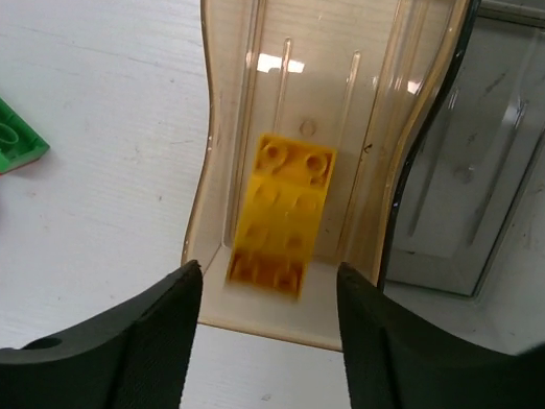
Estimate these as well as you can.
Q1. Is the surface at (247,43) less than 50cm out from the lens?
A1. Yes

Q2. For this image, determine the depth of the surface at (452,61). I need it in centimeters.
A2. Around 13.1cm

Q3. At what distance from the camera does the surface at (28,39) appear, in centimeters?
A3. Around 20.9cm

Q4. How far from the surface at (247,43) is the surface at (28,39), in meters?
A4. Around 0.110m

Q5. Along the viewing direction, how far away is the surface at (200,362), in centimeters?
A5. Around 27.4cm

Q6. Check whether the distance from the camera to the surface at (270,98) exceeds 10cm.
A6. Yes

